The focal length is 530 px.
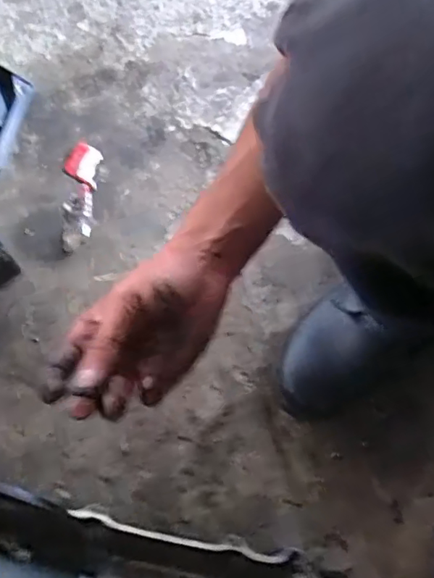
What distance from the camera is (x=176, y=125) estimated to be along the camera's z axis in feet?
2.300

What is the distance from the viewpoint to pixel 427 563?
0.521 meters

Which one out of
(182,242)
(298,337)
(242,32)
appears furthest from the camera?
(242,32)

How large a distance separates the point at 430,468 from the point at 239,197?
34.8 cm

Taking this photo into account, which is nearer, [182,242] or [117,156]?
[182,242]

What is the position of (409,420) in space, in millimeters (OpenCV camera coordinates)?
(192, 128, 575)

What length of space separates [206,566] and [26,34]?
28.49 inches

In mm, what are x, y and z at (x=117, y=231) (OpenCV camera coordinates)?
(-122, -72, 638)

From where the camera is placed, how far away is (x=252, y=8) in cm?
78.4

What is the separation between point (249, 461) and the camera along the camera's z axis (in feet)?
1.836

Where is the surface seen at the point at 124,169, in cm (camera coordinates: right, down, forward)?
(-12.1, -15.8, 67.4)

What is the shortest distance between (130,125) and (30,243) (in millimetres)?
212

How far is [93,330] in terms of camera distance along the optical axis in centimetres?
36.6

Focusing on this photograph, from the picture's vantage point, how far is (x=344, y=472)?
558 millimetres

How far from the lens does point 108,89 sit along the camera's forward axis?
2.364 feet

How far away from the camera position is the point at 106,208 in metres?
0.654

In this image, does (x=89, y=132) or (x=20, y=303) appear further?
(x=89, y=132)

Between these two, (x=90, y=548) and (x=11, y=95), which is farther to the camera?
(x=11, y=95)

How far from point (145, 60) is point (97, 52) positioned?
0.247ft

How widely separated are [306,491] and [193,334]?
262mm

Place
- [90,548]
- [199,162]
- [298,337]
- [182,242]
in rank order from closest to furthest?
[182,242]
[90,548]
[298,337]
[199,162]

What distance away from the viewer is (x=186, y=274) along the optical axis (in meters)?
0.358

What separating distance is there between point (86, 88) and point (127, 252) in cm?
27.1
